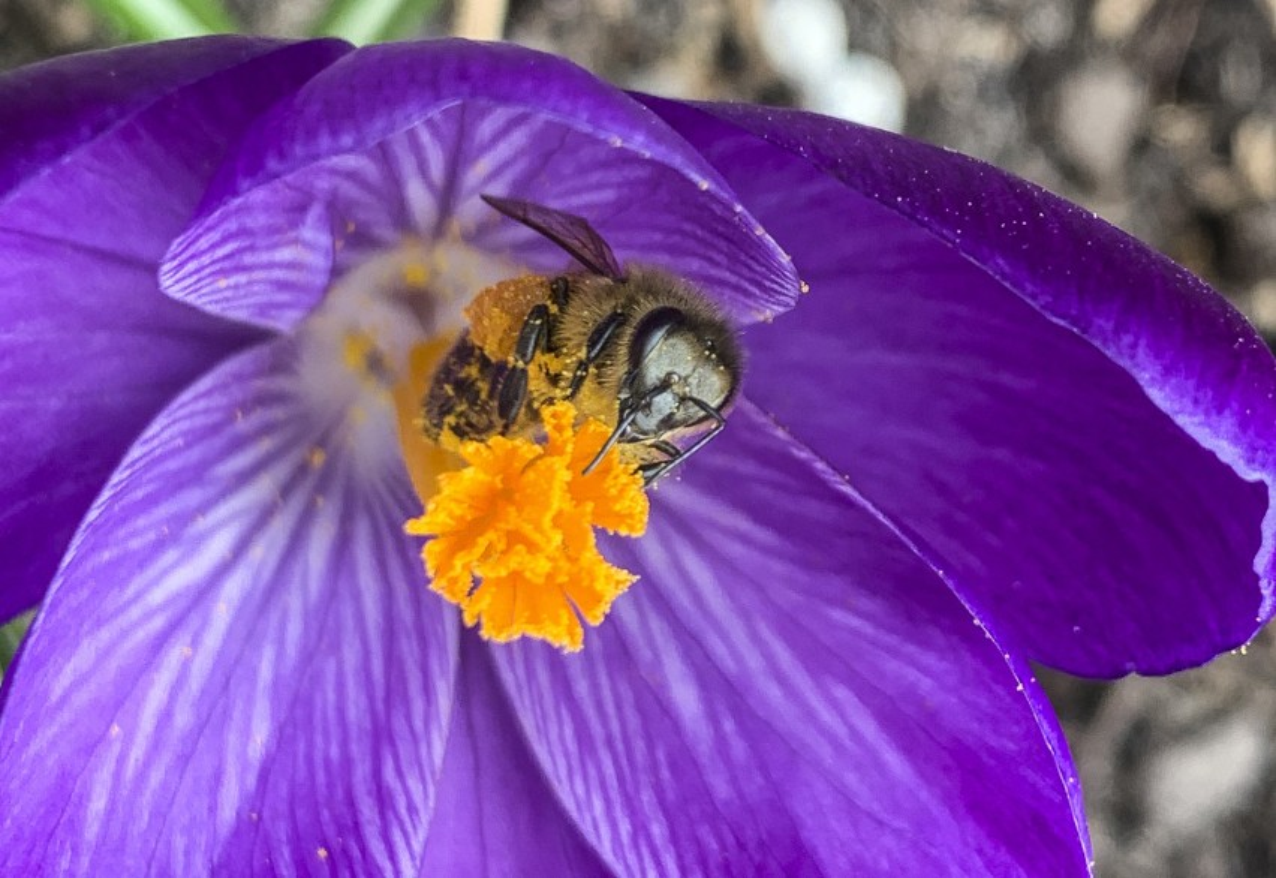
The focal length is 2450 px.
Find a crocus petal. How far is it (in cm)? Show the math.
Position in the image: (436, 180)
Edge pixels: (216, 185), (719, 180)
Apparent span = √((719 - 216)² + (185 - 180)²) = 503 px
Physical span ≈ 1.8 cm
Depth = focal length · physical span / apparent span = 2450 · 1.8 / 503 = 8.8 cm
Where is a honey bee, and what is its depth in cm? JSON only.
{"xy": [590, 354], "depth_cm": 8.4}
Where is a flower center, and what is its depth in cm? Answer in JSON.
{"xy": [532, 531], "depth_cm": 9.0}
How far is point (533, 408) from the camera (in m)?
0.088
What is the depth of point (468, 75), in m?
0.076
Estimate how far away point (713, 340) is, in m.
0.085
